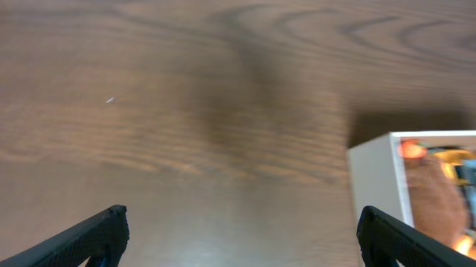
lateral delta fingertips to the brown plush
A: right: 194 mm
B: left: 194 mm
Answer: A
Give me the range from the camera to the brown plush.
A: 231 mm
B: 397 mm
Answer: A
